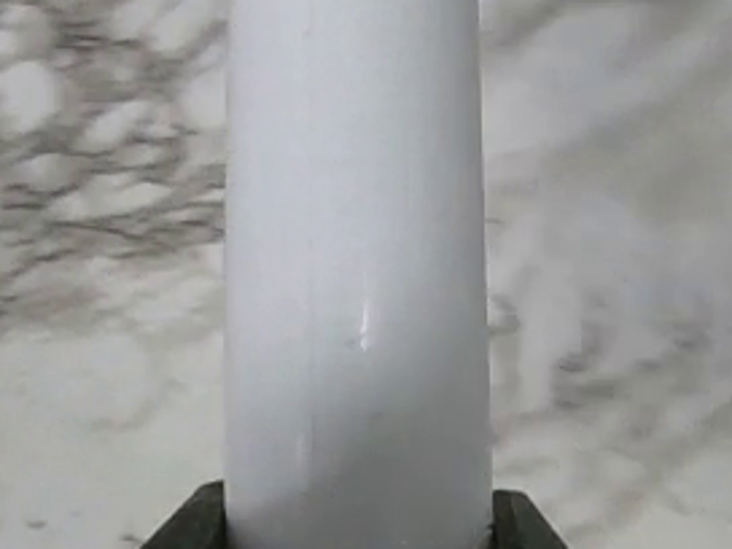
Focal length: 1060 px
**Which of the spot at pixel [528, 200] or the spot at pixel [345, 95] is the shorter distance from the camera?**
the spot at pixel [345, 95]

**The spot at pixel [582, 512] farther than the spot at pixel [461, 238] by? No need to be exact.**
19 cm

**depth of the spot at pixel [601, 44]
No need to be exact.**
31 cm

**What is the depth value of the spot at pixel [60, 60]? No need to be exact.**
34 cm

